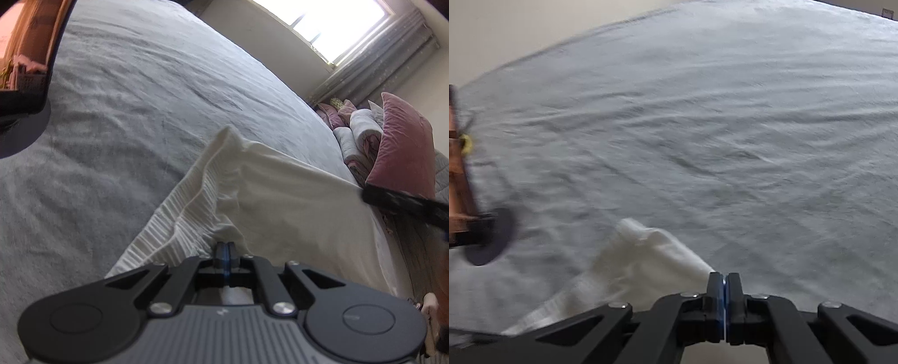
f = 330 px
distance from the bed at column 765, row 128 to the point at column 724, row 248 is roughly 21 centimetres
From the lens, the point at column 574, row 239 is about 33 centimetres away.
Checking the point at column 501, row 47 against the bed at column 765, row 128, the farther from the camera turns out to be the point at column 501, row 47.
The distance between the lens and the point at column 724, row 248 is 29 centimetres.
